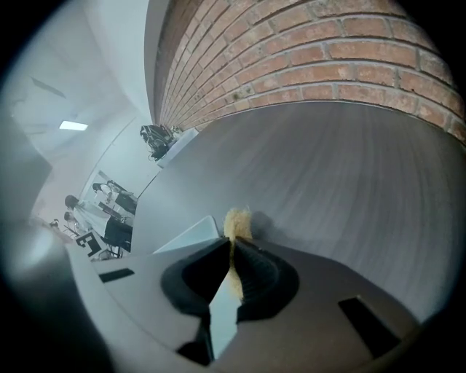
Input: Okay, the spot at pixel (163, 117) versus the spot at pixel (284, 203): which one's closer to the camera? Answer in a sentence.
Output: Between the spot at pixel (163, 117) and the spot at pixel (284, 203), the one that comes first in depth is the spot at pixel (284, 203).
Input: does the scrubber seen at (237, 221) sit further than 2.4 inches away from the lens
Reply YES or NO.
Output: YES
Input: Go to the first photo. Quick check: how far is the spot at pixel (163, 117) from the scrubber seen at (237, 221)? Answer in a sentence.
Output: From the spot at pixel (163, 117) to the scrubber seen at (237, 221) it is 101.9 inches.
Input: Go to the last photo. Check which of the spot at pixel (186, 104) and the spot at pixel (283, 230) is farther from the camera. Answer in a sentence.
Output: Comparing the spot at pixel (283, 230) and the spot at pixel (186, 104), the more distant object is the spot at pixel (186, 104).
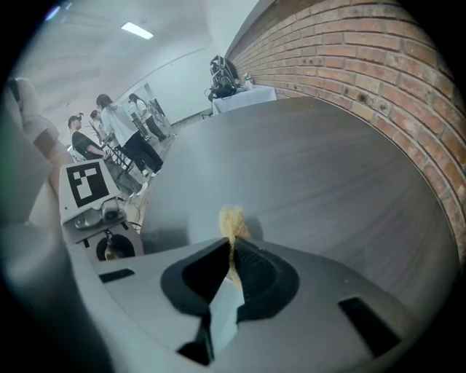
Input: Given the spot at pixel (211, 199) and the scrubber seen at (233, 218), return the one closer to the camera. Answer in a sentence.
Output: Out of the spot at pixel (211, 199) and the scrubber seen at (233, 218), closest to the camera is the scrubber seen at (233, 218).
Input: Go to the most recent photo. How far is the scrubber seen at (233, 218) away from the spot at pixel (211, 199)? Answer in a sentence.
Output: In the real scene, the scrubber seen at (233, 218) and the spot at pixel (211, 199) are separated by 3.7 inches, point to point.
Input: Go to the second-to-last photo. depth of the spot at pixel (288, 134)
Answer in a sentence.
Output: The distance between the lens and the spot at pixel (288, 134) is 8.9 inches.
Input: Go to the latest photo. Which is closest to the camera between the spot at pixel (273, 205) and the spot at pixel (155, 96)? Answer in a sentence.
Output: Comparing the spot at pixel (273, 205) with the spot at pixel (155, 96), the nearer to the camera is the spot at pixel (273, 205).
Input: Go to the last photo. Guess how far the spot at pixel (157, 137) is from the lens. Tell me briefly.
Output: The spot at pixel (157, 137) sits 116.6 inches from the camera.
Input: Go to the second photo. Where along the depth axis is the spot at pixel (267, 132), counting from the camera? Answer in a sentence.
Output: As far as I can tell, the spot at pixel (267, 132) is 11.7 inches from the camera.
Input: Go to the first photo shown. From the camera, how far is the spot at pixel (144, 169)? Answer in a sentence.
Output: The estimated depth of the spot at pixel (144, 169) from the camera is 128.4 inches.
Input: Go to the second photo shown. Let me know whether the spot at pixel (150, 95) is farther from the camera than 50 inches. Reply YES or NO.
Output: YES
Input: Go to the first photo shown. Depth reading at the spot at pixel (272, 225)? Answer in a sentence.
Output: The distance between the lens and the spot at pixel (272, 225) is 5.2 inches.
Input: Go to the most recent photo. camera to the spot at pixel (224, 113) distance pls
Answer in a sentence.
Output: The estimated depth of the spot at pixel (224, 113) from the camera is 19.9 inches.
